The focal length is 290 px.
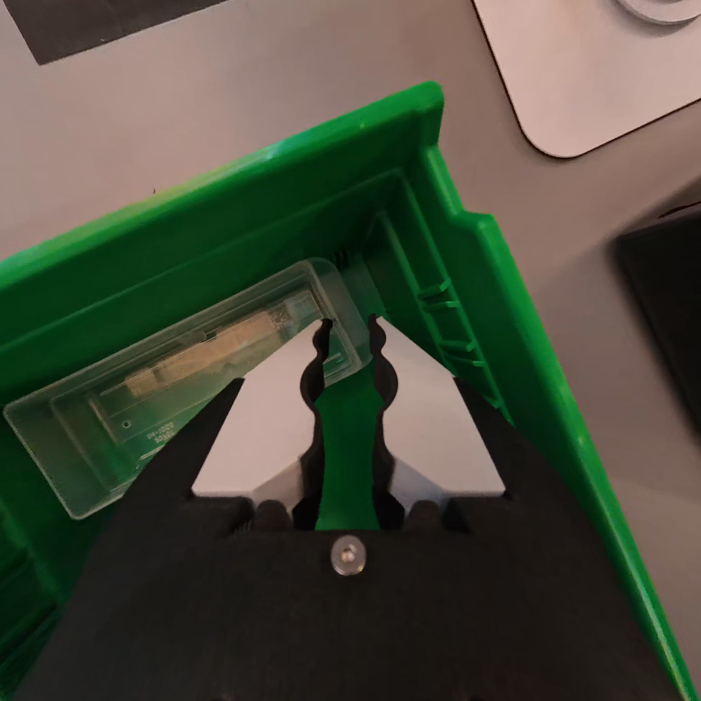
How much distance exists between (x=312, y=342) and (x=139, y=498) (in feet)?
0.223

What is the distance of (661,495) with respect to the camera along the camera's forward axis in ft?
0.652

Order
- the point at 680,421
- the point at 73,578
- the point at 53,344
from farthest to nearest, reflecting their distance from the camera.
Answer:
the point at 680,421 > the point at 73,578 > the point at 53,344

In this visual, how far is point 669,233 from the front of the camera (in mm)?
146

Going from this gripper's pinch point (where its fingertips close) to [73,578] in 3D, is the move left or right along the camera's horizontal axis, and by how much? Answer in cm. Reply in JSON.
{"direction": "left", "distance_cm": 12.4}

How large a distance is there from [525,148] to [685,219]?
3.45 inches

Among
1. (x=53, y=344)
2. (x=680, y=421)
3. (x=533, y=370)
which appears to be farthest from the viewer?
(x=680, y=421)

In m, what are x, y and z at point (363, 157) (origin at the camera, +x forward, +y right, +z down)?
(0.082, 0.004, -0.054)

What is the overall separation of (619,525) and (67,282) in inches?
6.47

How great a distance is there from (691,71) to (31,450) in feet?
1.322

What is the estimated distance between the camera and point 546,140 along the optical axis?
173 millimetres

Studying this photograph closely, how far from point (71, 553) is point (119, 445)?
0.159ft

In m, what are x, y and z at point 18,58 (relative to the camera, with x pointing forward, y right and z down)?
(0.152, -0.172, -0.151)

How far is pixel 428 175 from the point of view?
85 mm

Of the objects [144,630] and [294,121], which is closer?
[144,630]

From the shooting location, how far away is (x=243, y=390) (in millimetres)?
90

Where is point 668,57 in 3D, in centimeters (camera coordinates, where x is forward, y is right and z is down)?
(17.3, 18.7, -17.2)

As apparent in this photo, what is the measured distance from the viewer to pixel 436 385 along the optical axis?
9.1 cm

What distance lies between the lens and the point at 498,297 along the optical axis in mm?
81

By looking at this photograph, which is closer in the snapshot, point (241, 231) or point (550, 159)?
point (241, 231)

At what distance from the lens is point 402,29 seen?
6.50 inches

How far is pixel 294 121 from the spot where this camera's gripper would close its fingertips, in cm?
11.8

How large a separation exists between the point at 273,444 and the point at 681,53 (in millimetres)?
309

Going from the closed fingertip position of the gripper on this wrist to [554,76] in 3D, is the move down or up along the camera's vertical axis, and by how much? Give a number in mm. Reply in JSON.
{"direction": "up", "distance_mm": 143}

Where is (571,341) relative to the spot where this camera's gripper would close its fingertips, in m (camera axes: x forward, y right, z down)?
(0.035, 0.140, 0.010)

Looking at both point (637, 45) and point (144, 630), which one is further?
point (637, 45)

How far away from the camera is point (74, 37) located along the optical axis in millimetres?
153
